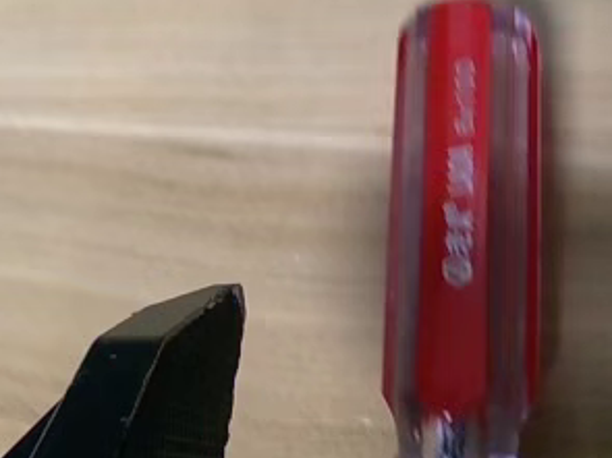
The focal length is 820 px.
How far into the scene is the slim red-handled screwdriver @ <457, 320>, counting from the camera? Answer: 120 mm.
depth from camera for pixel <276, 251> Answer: 153 mm.
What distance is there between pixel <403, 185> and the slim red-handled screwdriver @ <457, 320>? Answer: 24 mm.
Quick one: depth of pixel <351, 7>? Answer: 163 mm.
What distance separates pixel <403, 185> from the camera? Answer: 131 mm.
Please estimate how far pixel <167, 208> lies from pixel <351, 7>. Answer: 54 mm.
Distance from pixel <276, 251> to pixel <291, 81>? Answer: 35 mm.
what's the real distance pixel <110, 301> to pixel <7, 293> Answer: 24 mm.
